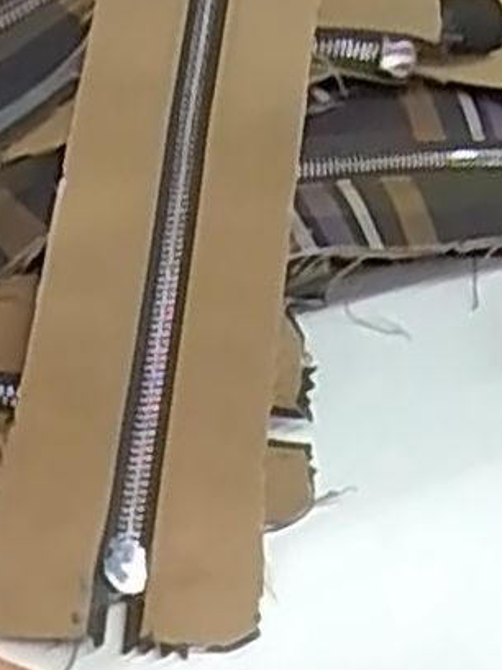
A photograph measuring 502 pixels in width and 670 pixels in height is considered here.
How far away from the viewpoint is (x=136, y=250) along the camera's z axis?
0.337 meters

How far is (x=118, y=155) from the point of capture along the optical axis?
0.351m

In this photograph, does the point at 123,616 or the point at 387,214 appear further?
the point at 387,214

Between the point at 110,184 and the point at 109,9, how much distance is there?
0.212ft

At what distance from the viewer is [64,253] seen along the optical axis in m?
0.339

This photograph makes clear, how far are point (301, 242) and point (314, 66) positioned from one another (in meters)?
0.059

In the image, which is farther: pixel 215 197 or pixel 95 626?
pixel 215 197

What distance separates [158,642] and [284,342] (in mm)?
94

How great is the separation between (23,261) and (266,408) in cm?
7.7

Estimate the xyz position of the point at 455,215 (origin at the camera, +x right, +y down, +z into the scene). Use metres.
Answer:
(0.065, -0.038, 0.408)

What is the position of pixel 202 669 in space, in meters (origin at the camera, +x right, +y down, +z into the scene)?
(-0.011, 0.078, 0.289)

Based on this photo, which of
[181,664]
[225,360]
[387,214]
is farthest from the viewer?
[387,214]

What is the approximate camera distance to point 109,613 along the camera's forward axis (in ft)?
0.958

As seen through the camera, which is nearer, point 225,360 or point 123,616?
point 123,616

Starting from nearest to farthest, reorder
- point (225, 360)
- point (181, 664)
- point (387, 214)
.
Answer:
point (181, 664)
point (225, 360)
point (387, 214)

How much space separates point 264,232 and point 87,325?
5.7 cm

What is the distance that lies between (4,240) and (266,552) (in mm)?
115

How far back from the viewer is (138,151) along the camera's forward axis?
35.2cm

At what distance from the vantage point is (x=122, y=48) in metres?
0.370

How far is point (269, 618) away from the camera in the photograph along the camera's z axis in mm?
301

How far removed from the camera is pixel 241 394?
0.332 meters

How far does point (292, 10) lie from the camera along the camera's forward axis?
380 mm

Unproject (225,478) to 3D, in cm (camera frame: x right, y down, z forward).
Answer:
(-0.7, 3.7, 32.3)
